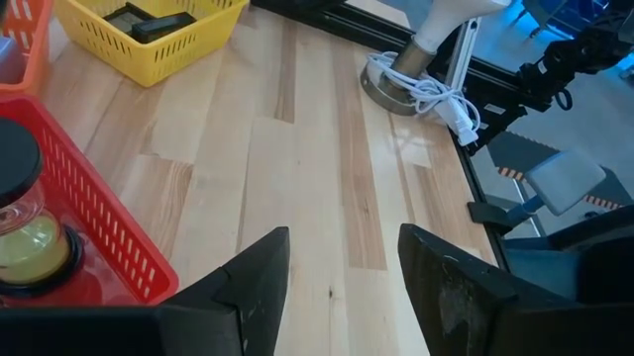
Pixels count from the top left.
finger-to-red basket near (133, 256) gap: 137 mm
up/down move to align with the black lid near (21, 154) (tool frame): 22 mm up
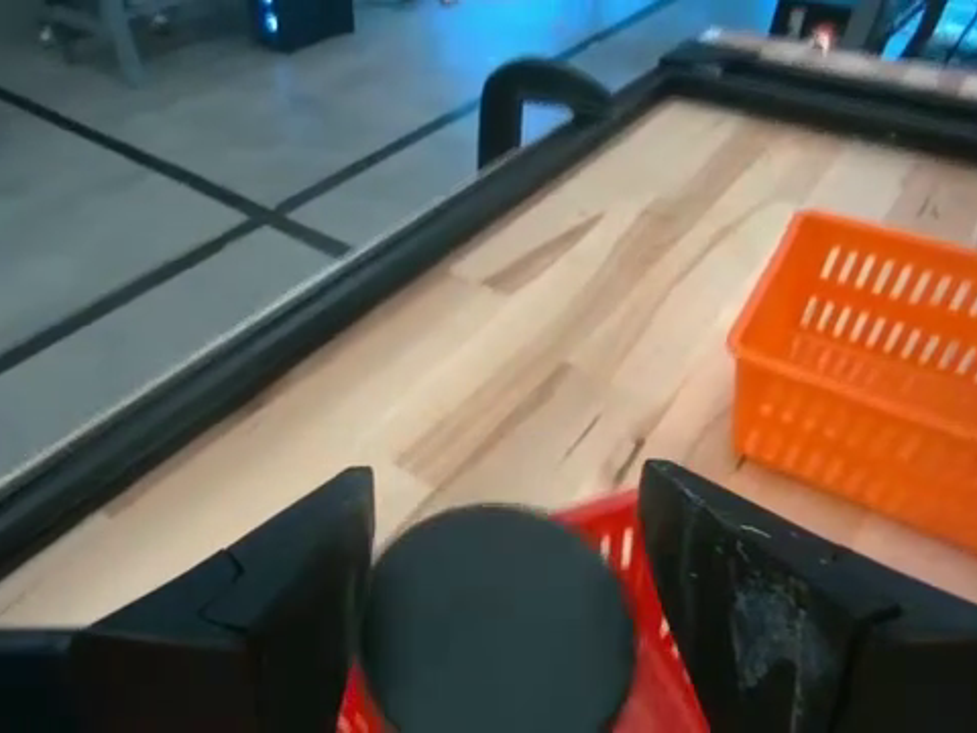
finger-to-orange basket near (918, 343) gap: 257 mm
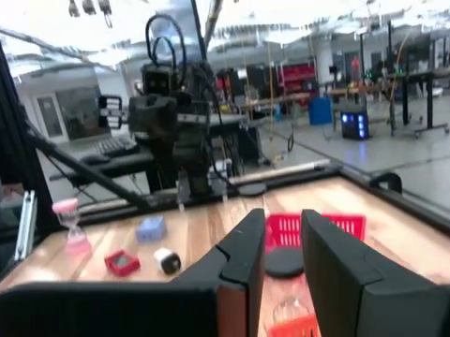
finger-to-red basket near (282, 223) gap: 396 mm
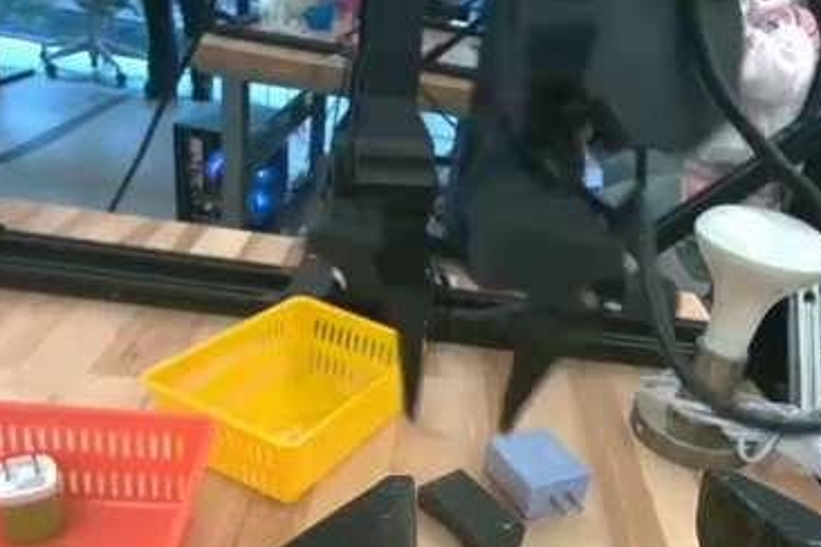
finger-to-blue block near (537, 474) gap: 347 mm
